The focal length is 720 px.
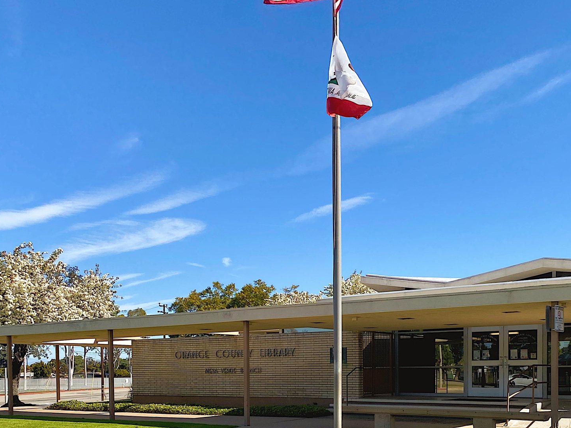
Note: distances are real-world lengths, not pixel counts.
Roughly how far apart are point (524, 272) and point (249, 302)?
35.0 meters

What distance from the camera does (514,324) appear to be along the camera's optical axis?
70.8 ft

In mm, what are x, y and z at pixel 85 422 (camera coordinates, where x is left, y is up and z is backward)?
(5764, -6019, -21421)

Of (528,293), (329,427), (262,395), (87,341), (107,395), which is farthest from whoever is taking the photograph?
(107,395)

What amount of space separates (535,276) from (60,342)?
68.0 ft

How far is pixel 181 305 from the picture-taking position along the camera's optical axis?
59.8 meters

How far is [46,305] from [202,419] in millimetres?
21715

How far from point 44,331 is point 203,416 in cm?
563

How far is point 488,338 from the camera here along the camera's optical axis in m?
23.1

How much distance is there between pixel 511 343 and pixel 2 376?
43.3 m

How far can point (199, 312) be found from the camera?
18849mm

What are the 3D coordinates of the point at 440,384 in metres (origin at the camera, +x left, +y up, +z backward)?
(-5.27, -5.80, -24.51)

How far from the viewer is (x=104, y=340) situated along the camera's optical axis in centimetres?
3184

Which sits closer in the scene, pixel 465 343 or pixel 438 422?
pixel 438 422

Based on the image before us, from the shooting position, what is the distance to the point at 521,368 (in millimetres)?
22021

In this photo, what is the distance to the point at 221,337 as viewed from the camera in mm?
27259

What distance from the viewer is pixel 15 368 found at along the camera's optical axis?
2170 inches

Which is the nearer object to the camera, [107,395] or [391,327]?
[391,327]

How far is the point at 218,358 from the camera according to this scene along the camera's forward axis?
1081 inches

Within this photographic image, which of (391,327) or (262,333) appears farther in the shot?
(262,333)

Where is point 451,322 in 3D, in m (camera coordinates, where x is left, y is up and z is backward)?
(-4.76, -3.12, -20.65)

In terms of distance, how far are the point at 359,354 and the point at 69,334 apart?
11.0m

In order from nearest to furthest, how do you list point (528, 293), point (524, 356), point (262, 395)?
point (528, 293) < point (524, 356) < point (262, 395)
